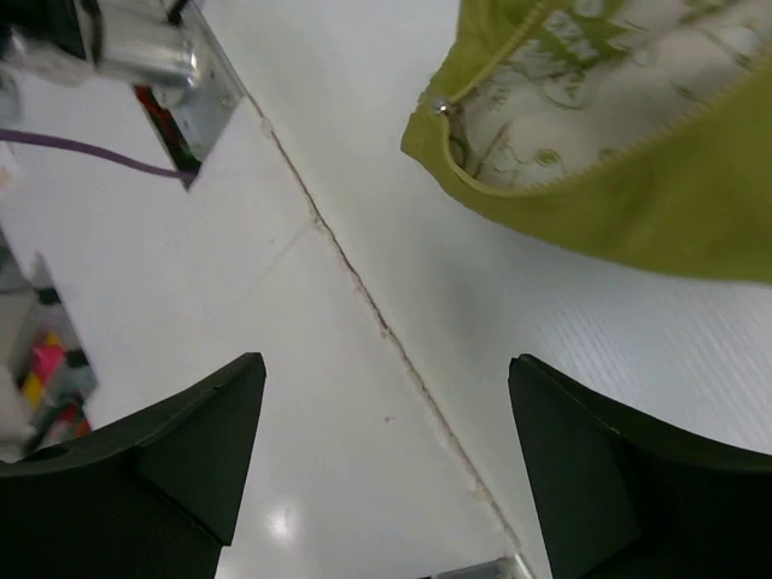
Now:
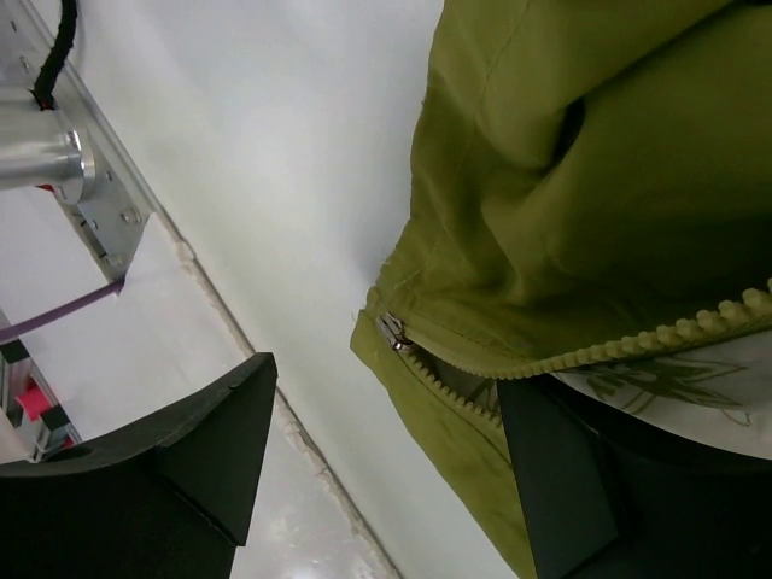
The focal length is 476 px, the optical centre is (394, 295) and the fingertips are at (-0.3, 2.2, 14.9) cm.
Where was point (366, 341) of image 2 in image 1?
[414, 135]
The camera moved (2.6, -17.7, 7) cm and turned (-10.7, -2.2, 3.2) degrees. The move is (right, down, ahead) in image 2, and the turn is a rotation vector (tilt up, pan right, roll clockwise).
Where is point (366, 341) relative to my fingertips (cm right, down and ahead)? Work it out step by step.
In image 1: (414, 135)
Lens distortion: small
Without the rotation = (414, 135) rotated by (10.7, 2.2, -3.2) degrees = (423, 26)
Shift in y = 26 - 341 = -315 px
Pixels from centre = 26 - 295 = -269 px
Depth = (focal length * move down - pixels from centre * move ahead) / shift = (476 * (-17.7) - (-269) * 7) / (-315) = (-8425.2 - (-1883)) / (-315) = -6542.2 / (-315) = 20.8 cm
Right of the camera = (x - centre x) * depth / focal length = (366 - 394) * 20.8 / 476 = -1.2 cm
Down from the camera = (y - centre y) * depth / focal length = (341 - 295) * 20.8 / 476 = 2.0 cm
Offset = (right, down, depth) - fingertips = (-1.2, 2.0, 20.8) - (-0.3, 2.2, 14.9) = (-0.9, -0.2, 5.9) cm
Between the fingers? no
